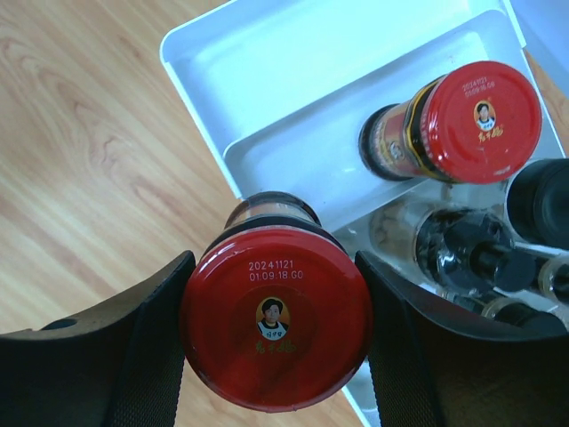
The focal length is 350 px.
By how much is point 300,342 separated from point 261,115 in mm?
237

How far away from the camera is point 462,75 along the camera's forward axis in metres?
0.180

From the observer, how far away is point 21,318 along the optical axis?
31.0cm

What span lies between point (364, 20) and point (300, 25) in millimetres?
58

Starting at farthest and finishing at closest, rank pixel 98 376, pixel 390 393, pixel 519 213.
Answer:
pixel 519 213, pixel 390 393, pixel 98 376

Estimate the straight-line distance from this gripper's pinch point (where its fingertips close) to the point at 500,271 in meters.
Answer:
0.128

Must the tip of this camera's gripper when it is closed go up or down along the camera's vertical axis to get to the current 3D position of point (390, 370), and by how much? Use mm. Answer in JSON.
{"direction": "down", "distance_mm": 25}

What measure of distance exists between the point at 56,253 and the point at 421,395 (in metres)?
0.328

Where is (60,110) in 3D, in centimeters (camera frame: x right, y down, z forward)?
(-19.1, -8.8, 29.5)

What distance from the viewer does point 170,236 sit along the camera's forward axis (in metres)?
0.314

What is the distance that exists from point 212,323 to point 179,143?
23.1cm

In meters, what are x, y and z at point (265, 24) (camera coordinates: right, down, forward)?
(-0.013, -0.164, 0.299)

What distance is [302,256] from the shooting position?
0.103 m

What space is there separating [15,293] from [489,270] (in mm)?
377

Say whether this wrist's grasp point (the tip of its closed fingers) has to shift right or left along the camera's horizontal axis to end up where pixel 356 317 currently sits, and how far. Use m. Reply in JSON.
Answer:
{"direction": "right", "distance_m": 0.025}

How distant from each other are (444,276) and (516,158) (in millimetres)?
81

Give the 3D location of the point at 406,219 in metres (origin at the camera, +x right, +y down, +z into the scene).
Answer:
(0.096, 0.006, 0.261)

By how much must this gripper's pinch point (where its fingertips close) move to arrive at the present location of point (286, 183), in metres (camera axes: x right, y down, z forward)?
(0.007, -0.046, 0.164)

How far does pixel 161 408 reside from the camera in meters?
0.095

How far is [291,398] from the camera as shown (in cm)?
11.1

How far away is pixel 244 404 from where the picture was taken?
0.365ft

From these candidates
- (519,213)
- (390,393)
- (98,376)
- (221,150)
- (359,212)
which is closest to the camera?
(98,376)

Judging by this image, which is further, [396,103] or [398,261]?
[396,103]

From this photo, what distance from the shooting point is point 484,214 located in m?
0.216

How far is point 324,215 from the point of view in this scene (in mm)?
319

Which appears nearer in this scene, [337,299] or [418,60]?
[337,299]

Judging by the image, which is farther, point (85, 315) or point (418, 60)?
point (418, 60)
